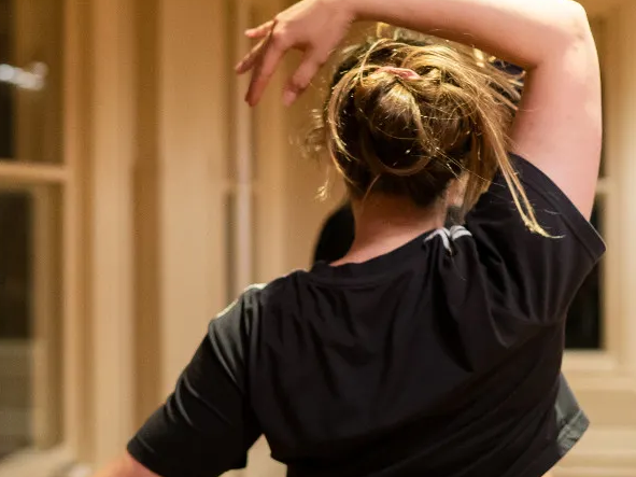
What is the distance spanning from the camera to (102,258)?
3.77m

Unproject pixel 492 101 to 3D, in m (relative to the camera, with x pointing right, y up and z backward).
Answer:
(0.15, 0.12, -1.03)

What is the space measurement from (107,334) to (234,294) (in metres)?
1.32

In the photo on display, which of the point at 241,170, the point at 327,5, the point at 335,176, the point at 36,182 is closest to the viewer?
the point at 327,5

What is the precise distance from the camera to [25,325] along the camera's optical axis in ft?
22.1

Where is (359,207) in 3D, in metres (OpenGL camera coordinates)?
(0.04, 0.03, -1.09)

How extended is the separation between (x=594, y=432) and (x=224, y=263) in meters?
2.08

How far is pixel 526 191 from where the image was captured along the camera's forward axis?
3.16 feet

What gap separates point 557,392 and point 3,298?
6791 millimetres

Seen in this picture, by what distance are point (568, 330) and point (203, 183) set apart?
2.50 m

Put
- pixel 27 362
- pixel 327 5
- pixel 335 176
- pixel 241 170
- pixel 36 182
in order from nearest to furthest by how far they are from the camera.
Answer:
pixel 327 5 → pixel 335 176 → pixel 36 182 → pixel 241 170 → pixel 27 362

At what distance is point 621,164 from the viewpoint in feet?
19.1

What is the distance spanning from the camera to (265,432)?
1.03 meters

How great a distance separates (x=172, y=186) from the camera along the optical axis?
4.04 meters

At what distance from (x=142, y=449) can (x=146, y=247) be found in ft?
9.77

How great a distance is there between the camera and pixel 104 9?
3.78m

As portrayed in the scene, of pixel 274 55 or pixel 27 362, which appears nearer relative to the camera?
pixel 274 55

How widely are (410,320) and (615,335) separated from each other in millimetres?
5133

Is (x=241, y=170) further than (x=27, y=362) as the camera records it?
No

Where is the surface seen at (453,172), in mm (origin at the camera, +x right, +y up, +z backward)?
(122, 59, -1050)

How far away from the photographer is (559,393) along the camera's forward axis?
112cm

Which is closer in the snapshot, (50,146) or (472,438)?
(472,438)

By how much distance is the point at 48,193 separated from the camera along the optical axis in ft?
12.1
